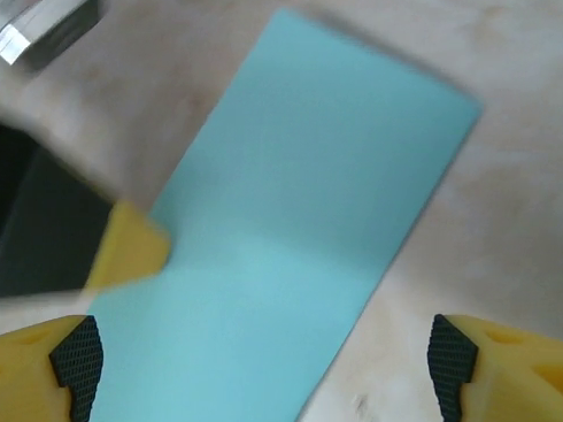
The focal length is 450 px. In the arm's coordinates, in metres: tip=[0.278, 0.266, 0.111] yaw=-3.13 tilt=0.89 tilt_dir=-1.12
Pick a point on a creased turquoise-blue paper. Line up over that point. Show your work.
Creased turquoise-blue paper: pixel (294, 197)
Going straight down, the gripper lands at: (386, 329)
Error right in the picture ≈ -0.032 m
Error up in the picture ≈ 0.056 m
Picture right, in the arm's axes = (cos(yaw), sin(yaw)) = (cos(-3.13), sin(-3.13)) = (-1.000, -0.012)
Picture up, in the arm's axes = (-sin(yaw), cos(yaw)) = (0.012, -1.000)
Move = error right · picture right + error up · picture up = -0.032 · (-1.000, -0.012) + 0.056 · (0.012, -1.000) = (0.033, -0.056) m
Target = tip + move = (0.278, 0.266) + (0.033, -0.056) = (0.311, 0.210) m
Distance to move = √(0.033² + (-0.056)²) = 0.065 m
Already lined up (within 0.02 m)? 0.065 ≥ 0.02, so no
